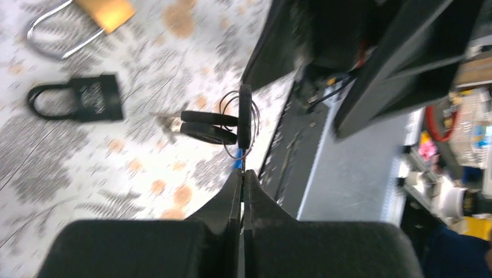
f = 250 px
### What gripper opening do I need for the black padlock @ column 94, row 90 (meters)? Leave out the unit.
0.05

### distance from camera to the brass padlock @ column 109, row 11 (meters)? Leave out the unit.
0.29

